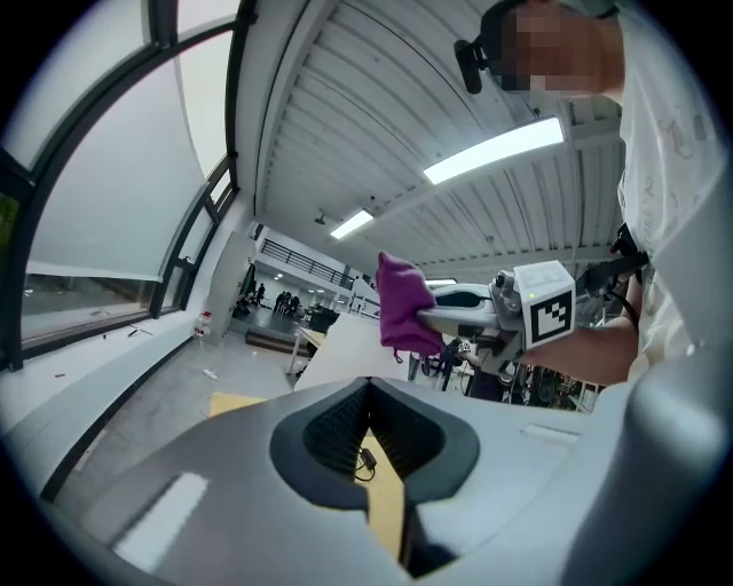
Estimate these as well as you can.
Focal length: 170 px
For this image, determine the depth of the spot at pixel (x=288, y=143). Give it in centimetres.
168.0 cm
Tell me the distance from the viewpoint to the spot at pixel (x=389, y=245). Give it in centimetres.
365.0 cm
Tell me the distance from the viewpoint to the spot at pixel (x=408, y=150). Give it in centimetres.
148.2 cm
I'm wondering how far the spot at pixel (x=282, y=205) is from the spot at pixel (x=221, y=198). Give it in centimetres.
127.9 cm
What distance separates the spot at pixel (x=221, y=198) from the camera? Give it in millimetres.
2099 mm
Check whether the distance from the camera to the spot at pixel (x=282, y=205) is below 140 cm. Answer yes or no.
no
